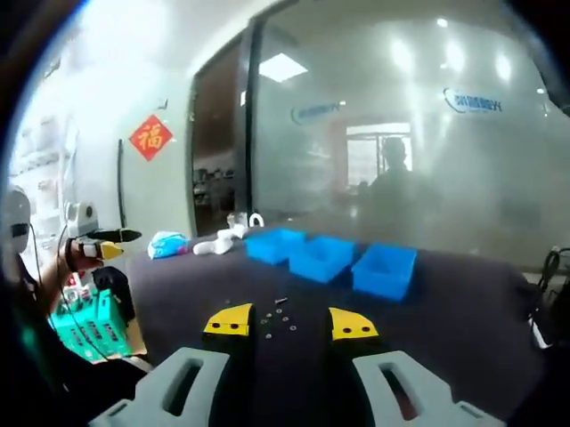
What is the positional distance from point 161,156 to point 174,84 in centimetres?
77.2

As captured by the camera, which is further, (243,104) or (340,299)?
(243,104)

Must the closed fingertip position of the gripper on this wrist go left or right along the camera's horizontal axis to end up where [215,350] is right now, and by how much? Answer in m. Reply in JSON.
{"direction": "left", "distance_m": 0.042}

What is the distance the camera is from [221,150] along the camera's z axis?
1249mm

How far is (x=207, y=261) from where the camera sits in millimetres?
503

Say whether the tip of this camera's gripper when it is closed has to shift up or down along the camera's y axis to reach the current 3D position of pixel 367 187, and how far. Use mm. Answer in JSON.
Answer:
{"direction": "up", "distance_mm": 171}

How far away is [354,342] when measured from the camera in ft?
0.220

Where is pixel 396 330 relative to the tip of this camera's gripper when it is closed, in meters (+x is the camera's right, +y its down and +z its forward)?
(0.147, 0.118, 0.099)

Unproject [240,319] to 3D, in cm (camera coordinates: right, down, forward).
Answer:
(-2.7, 4.9, 8.0)

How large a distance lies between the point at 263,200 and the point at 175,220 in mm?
1109

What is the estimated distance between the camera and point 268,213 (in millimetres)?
974

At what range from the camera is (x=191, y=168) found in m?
1.567

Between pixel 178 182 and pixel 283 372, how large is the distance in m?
1.785

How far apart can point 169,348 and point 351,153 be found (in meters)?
0.747

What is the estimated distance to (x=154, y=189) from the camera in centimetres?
133.9

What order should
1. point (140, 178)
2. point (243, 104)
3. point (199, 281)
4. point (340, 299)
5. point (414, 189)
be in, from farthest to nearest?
point (140, 178), point (243, 104), point (414, 189), point (199, 281), point (340, 299)

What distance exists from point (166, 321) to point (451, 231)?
0.787 meters

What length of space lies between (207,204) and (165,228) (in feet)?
1.654

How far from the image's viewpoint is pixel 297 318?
0.929ft

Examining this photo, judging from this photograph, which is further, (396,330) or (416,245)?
(416,245)

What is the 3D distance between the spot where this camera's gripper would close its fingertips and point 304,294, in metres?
0.247

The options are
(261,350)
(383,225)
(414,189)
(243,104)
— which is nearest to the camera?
(261,350)

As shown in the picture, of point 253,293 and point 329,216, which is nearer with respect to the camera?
point 253,293

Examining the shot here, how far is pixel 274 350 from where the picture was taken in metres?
0.213

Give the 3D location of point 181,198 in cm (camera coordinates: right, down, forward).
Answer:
(-107.6, -19.5, 153.9)

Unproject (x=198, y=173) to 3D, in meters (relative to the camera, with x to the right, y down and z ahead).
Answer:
(-0.892, -0.418, 1.532)

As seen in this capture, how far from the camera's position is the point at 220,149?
1.254 m
